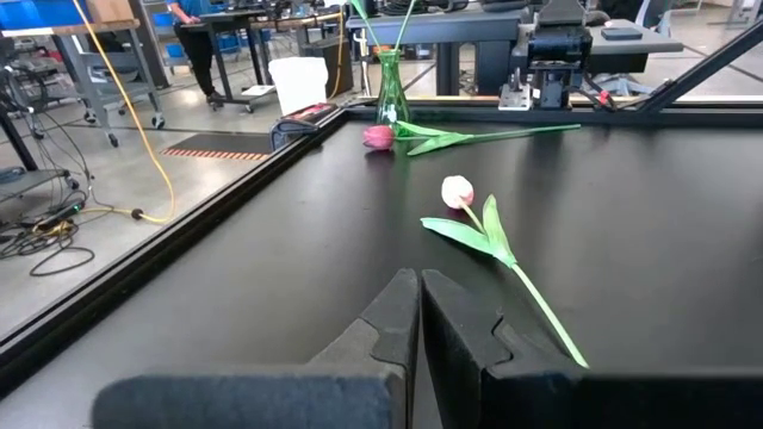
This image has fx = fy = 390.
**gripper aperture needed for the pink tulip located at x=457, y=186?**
Around 33 mm across.

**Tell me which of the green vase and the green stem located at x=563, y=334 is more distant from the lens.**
Farther: the green vase

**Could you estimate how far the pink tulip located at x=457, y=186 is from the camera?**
Depth: 405 mm.

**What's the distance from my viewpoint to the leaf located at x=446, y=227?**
The depth is 365 mm.

